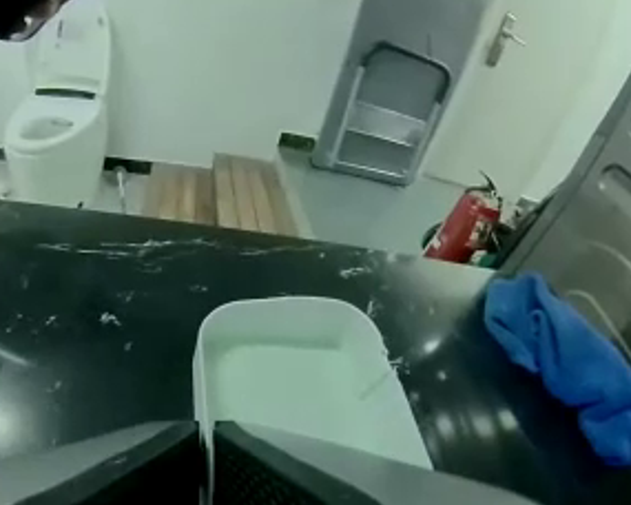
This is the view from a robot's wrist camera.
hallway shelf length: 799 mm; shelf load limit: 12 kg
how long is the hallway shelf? 799 mm
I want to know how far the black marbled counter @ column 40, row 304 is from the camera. It's roughly 11.4 cm from the lens.
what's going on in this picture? a gripper is held over a white tray on a dark, shiny counter, with a blue cloth to the right and a toilet, a folded step stool and a fire extinguisher in the room behind.
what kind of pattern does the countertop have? it has white, marble-like veins and flecks scattered over a dark surface.
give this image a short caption gripper above a countertop tray
